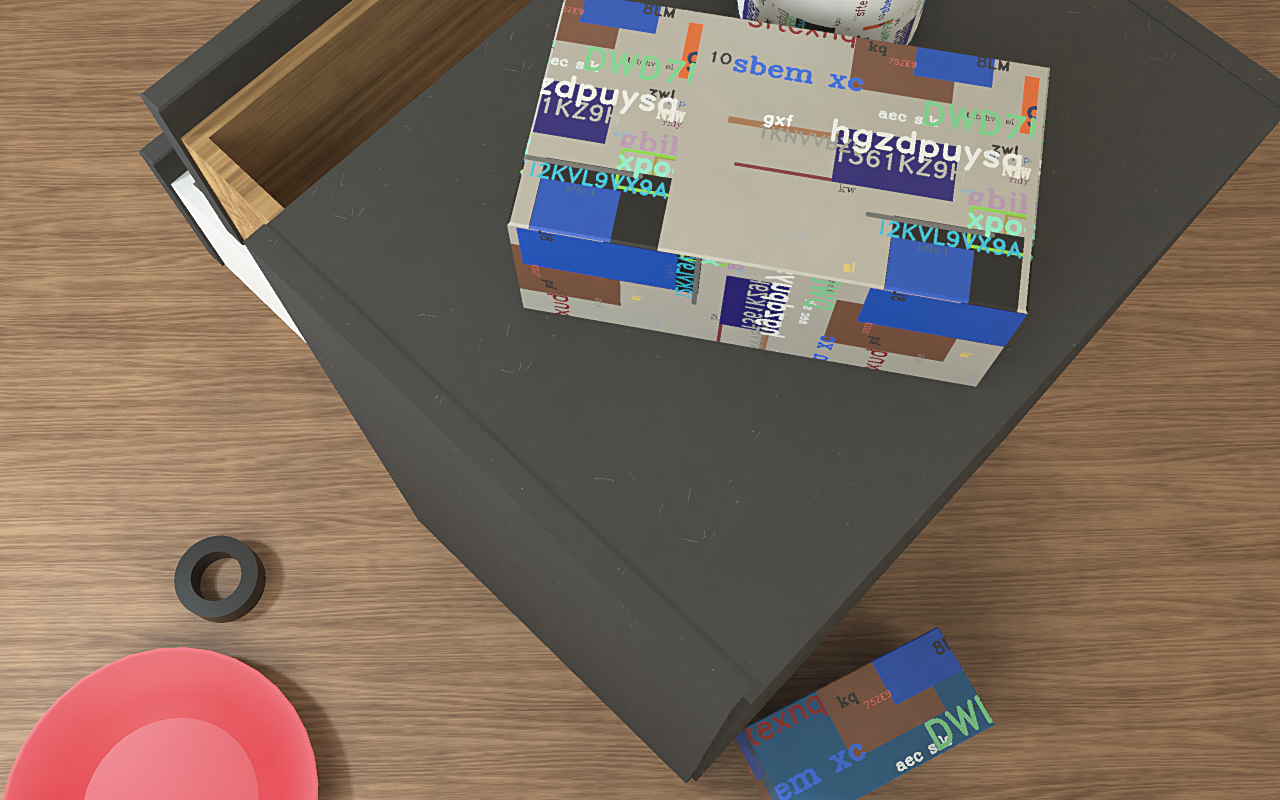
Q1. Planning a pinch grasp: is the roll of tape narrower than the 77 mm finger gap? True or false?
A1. True

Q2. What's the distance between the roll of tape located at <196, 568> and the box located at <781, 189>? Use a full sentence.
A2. The estimated distance from the box located at <781, 189> to the roll of tape located at <196, 568> is 556 mm.

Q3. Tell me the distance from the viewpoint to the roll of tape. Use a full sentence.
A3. The estimated depth of the roll of tape from the camera is 815 mm.

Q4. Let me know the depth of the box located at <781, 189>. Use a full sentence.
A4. The distance from the camera to the box located at <781, 189> is 401 mm.

